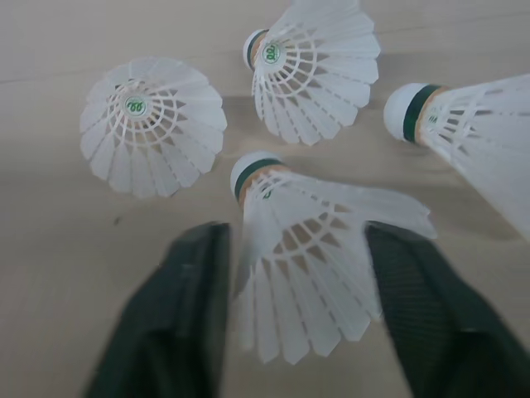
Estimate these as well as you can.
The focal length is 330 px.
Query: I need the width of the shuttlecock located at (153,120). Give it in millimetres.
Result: approx. 66mm
